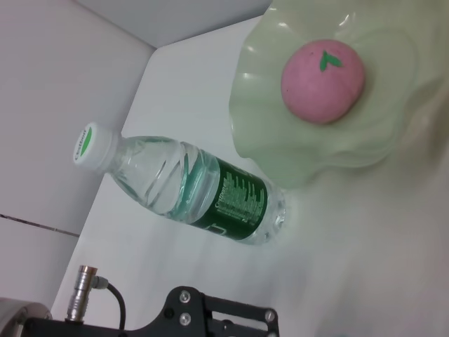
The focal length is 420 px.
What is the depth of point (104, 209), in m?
0.67
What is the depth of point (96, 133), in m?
0.28
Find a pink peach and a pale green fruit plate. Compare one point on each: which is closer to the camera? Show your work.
Pink peach: pixel (322, 80), depth ≈ 32.3 cm
Pale green fruit plate: pixel (280, 147), depth ≈ 35.8 cm
Depths: 32.3 < 35.8
Closer: pink peach
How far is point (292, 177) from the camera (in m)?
0.32
